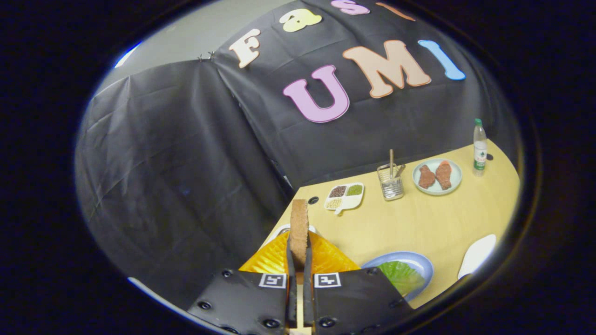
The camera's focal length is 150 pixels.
| range to the spot at x=226, y=86 | 832 mm |
| depth at the wooden table at x=419, y=223 | 327 mm |
| farther item, the spot at x=240, y=169 vs the orange toaster at x=274, y=258 | the spot at x=240, y=169 |
| camera range to the spot at x=247, y=118 | 913 mm |
